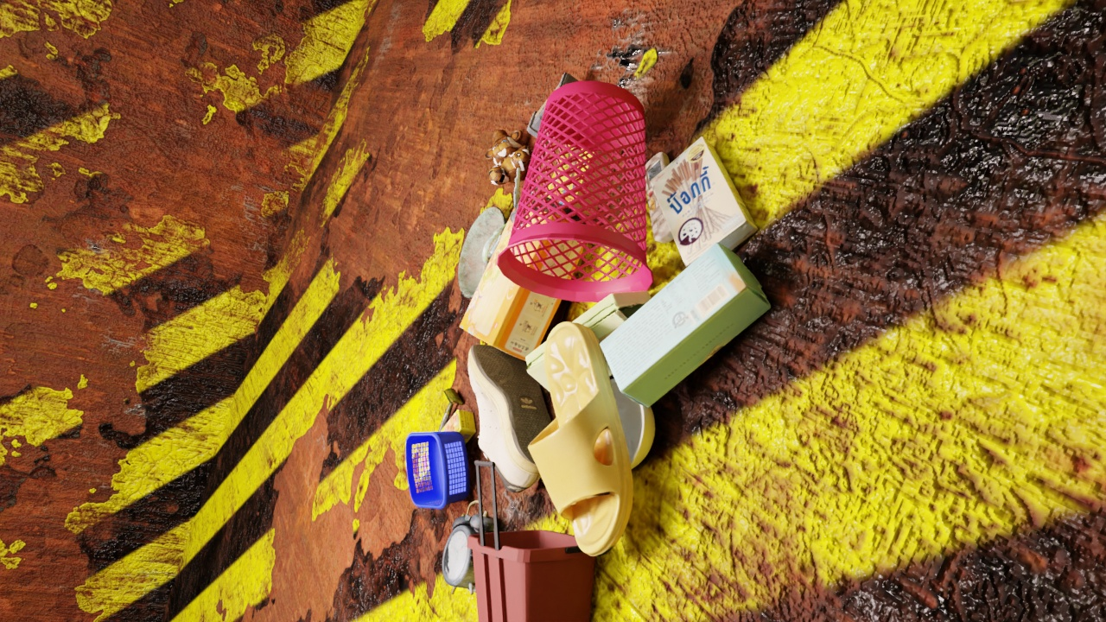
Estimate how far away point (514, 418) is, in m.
1.055
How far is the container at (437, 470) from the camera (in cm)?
121.5
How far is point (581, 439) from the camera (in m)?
0.832
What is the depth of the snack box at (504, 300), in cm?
111.1
